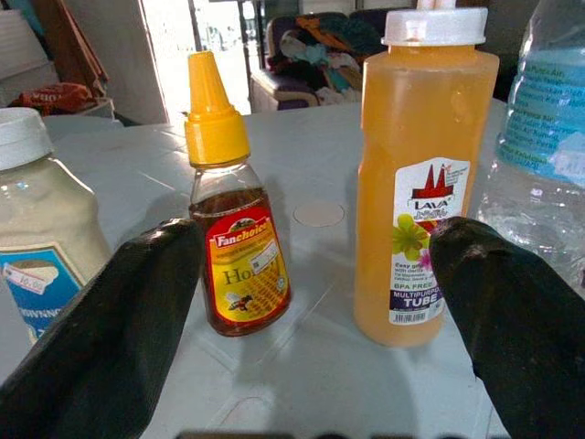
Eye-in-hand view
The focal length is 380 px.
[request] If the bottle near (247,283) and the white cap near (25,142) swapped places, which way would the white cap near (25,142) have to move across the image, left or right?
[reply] right
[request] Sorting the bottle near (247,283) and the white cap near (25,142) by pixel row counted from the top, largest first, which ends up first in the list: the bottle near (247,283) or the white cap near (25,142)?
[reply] the bottle
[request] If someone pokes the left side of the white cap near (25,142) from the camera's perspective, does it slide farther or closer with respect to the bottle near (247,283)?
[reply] closer
